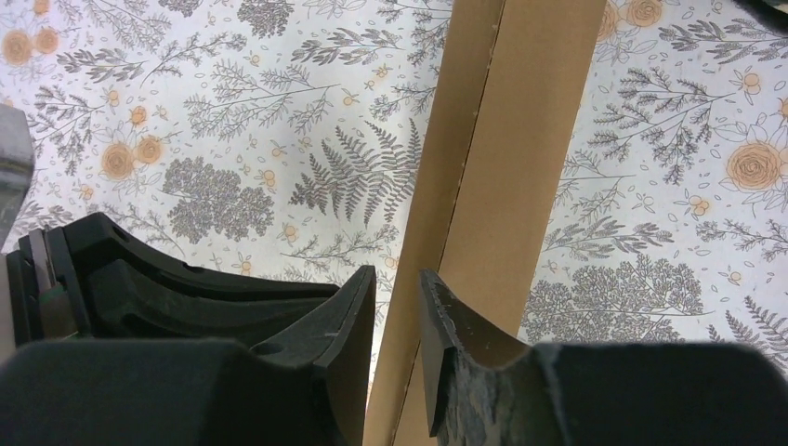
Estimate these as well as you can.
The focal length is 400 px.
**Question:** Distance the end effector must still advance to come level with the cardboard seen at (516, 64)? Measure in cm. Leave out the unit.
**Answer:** 5.9

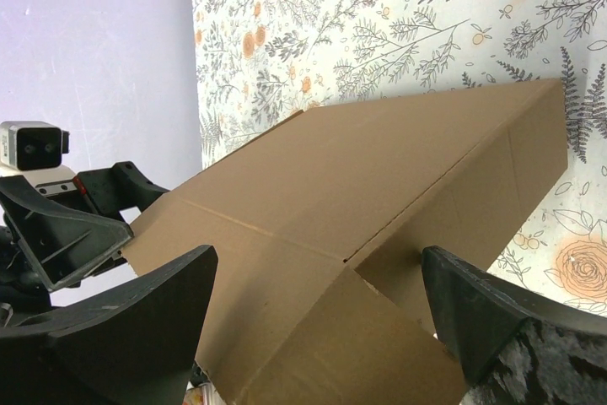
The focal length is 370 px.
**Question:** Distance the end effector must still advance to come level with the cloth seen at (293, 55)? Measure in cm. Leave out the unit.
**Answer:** 38.3

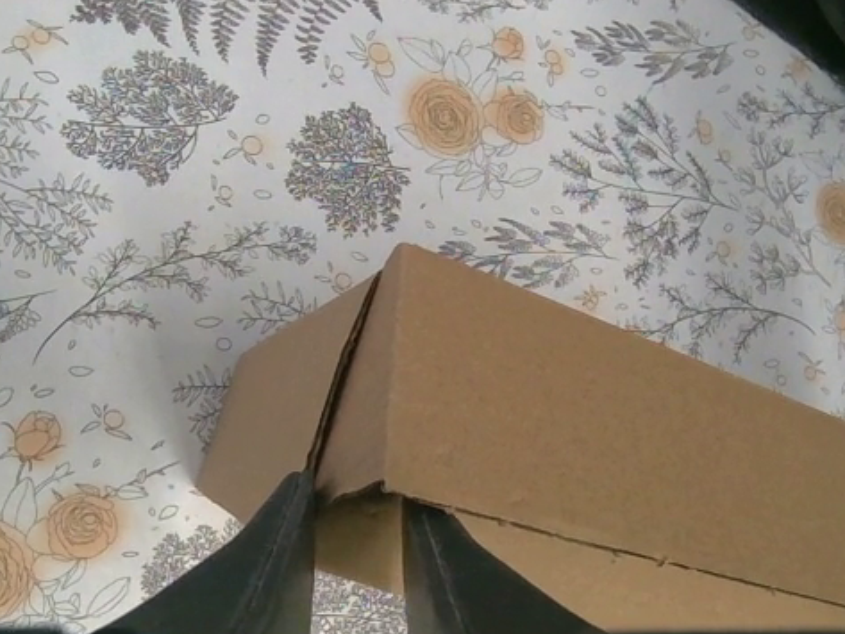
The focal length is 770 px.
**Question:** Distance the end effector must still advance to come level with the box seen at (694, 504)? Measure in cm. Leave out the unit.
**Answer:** 0.5

